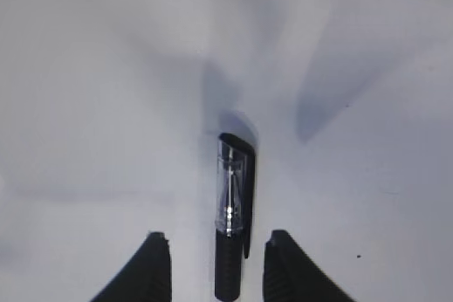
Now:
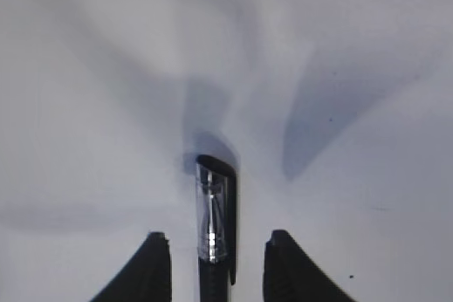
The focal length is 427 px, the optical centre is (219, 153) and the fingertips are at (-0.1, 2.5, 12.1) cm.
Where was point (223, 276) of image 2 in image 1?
[238, 248]
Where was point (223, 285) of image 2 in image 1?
[238, 257]
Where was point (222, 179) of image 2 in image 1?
[242, 156]
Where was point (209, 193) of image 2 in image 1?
[229, 169]
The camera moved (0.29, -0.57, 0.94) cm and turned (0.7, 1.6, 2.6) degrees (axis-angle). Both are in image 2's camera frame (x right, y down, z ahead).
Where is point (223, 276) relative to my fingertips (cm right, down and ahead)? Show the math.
In image 1: (238, 248)
Lens distortion: small
With the camera's turn undone = (238, 248) rotated by (-0.7, -1.6, -2.6) degrees = (231, 253)
Disparity in y = 253 − 276 = -23 px
Pixels from centre = 253 − 153 = 100 px
Depth = (focal length × move down − pixels from centre × move ahead) ÷ disparity = (427 × (-0.57) − 100 × 0.94) ÷ (-23) = (-243.39 − 94) ÷ (-23) = -337.39 ÷ (-23) = 14.7 cm
Right of the camera = (x − centre x) × depth ÷ focal length = (223 − 219) × 14.7 ÷ 427 = 0.1 cm
Down from the camera = (y − centre y) × depth ÷ focal length = (276 − 153) × 14.7 ÷ 427 = 4.2 cm
Offset = (right, down, depth) − fingertips = (0.1, 4.2, 14.7) − (-0.1, 2.5, 12.1) = (0.2, 1.7, 2.6) cm
Between the fingers? no
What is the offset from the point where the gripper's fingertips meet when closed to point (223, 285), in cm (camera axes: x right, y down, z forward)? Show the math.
In image 1: (238, 257)
Lens distortion: small
With the camera's turn undone = (238, 257) rotated by (-0.7, -1.6, -2.6) degrees = (231, 262)
Disparity in y = 262 − 285 = -23 px
Pixels from centre = 262 − 153 = 109 px
Depth = (focal length × move down − pixels from centre × move ahead) ÷ disparity = (427 × (-0.57) − 109 × 0.94) ÷ (-23) = (-243.39 − 102.46) ÷ (-23) = -345.85 ÷ (-23) = 15.0 cm
Right of the camera = (x − centre x) × depth ÷ focal length = (223 − 219) × 15.0 ÷ 427 = 0.1 cm
Down from the camera = (y − centre y) × depth ÷ focal length = (285 − 153) × 15.0 ÷ 427 = 4.6 cm
Offset = (right, down, depth) − fingertips = (0.1, 4.6, 15.0) − (-0.1, 2.5, 12.1) = (0.2, 2.1, 2.9) cm
Between the fingers? no
